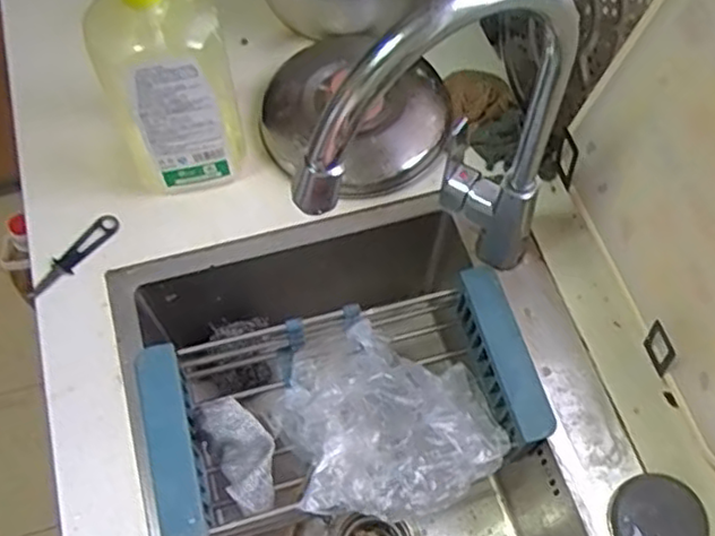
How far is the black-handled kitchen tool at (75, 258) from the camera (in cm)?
73.3
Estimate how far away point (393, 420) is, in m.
0.678
